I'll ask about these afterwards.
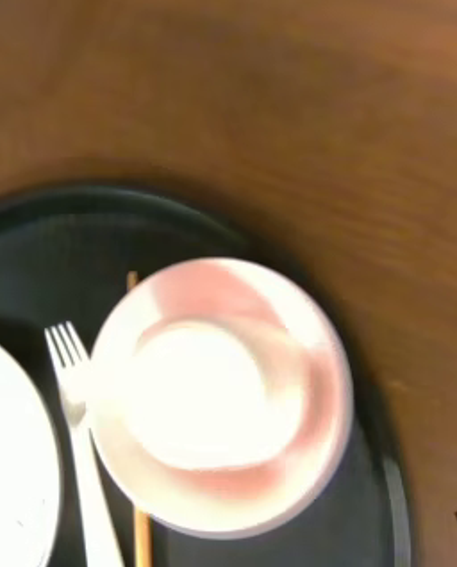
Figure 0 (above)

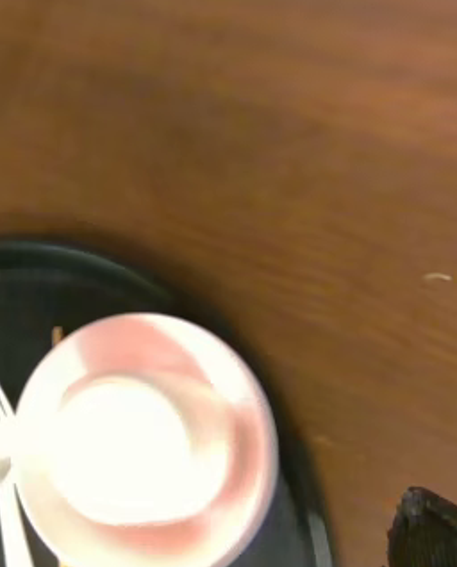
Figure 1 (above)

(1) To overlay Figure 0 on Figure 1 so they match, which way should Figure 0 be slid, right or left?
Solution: left
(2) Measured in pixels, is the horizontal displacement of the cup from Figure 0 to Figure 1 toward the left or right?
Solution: left
